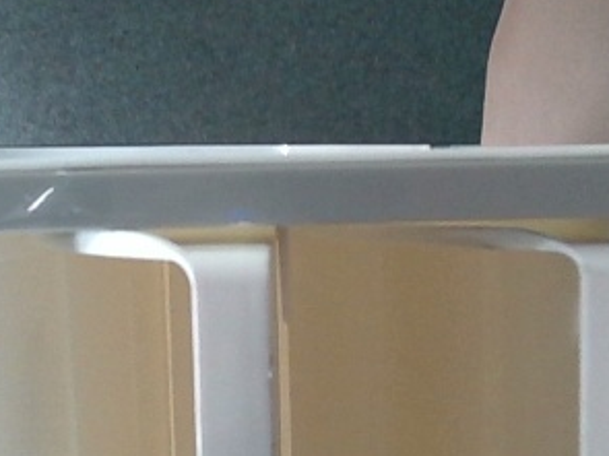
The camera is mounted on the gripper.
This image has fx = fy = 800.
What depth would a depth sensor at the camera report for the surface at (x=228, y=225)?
The range from the camera to the surface at (x=228, y=225) is 13.8 centimetres.
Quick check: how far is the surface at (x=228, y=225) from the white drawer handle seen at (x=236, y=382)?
The 3D distance between the surface at (x=228, y=225) and the white drawer handle seen at (x=236, y=382) comes to 2.8 centimetres.
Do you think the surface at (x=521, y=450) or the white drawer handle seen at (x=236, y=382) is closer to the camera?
Between the surface at (x=521, y=450) and the white drawer handle seen at (x=236, y=382), the one closer to the camera is the white drawer handle seen at (x=236, y=382).
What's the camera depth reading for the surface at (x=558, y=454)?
The surface at (x=558, y=454) sits 17.7 centimetres from the camera.
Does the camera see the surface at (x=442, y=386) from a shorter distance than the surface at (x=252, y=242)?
No
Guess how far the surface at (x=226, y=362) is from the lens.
The distance from the camera to the surface at (x=226, y=362) is 12.6 centimetres.
